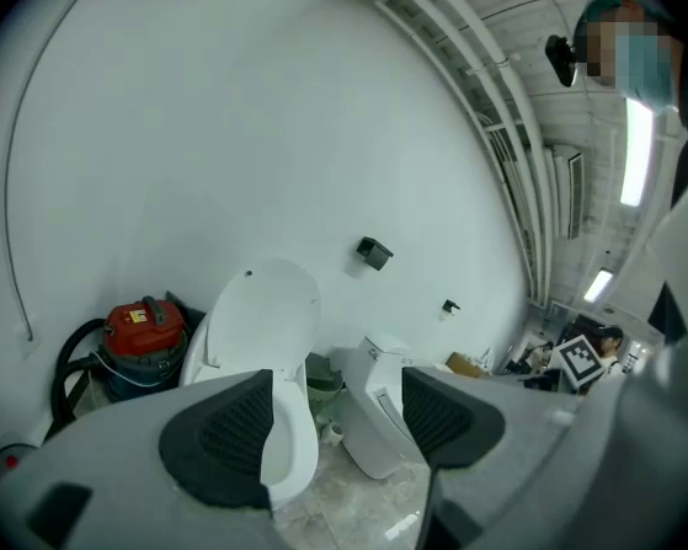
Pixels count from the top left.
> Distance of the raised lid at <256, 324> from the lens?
0.58 meters
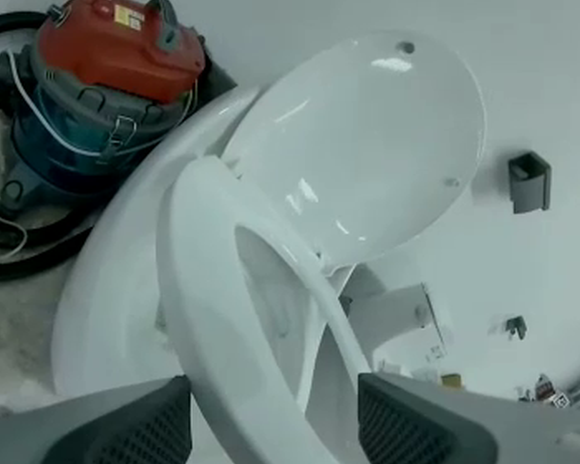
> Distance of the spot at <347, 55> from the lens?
0.30 meters
